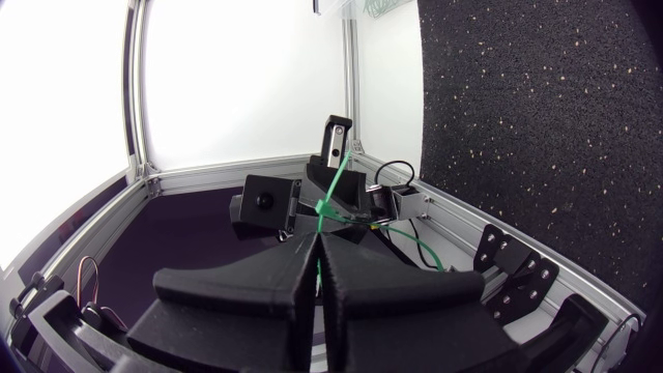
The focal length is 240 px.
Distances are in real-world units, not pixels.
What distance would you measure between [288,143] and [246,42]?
38.2cm

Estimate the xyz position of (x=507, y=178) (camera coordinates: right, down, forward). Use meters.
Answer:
(0.295, 0.006, 0.291)

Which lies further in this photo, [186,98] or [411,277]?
[186,98]

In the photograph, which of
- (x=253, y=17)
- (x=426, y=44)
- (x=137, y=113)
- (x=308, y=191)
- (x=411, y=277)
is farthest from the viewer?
(x=253, y=17)

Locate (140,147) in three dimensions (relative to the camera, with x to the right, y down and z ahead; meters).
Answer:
(-0.602, -0.091, 0.610)

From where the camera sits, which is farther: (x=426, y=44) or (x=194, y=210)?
(x=194, y=210)

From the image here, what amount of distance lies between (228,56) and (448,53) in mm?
643

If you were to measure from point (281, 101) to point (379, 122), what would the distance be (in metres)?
0.332

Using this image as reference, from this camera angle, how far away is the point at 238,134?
747 mm

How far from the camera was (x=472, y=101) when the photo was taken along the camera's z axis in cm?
33.7

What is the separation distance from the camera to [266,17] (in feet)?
2.144

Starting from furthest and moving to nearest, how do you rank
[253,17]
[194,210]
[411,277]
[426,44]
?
[194,210], [253,17], [426,44], [411,277]

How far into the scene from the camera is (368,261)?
6.6 centimetres

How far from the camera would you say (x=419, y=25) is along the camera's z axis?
428mm

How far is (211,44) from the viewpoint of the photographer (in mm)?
628

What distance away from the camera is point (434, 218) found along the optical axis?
0.446 meters

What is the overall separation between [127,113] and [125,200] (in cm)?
29.6

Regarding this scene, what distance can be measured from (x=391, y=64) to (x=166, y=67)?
709 millimetres

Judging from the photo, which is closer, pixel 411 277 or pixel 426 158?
pixel 411 277

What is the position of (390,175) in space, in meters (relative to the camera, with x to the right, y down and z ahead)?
(0.181, 0.002, 0.609)

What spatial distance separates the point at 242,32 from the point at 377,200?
0.668m

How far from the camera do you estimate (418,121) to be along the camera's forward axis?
51.4 centimetres

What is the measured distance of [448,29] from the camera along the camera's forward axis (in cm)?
34.4
